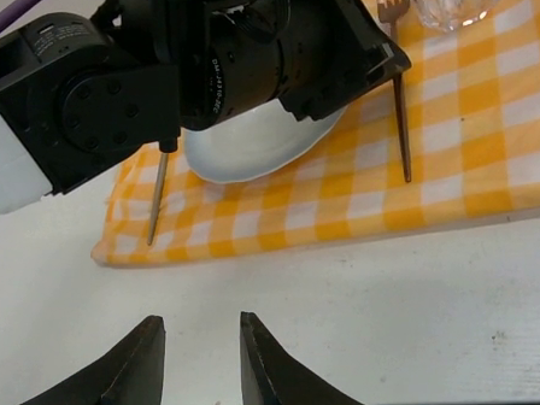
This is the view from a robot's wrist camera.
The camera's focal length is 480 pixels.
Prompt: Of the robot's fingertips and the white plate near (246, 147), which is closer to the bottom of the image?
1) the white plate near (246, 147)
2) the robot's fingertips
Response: 2

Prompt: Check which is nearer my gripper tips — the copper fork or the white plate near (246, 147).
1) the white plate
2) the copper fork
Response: 1

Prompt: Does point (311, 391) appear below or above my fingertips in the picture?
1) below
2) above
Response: 1

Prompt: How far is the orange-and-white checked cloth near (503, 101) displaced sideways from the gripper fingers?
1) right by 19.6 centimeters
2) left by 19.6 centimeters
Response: 1

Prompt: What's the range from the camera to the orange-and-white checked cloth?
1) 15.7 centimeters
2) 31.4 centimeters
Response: 2

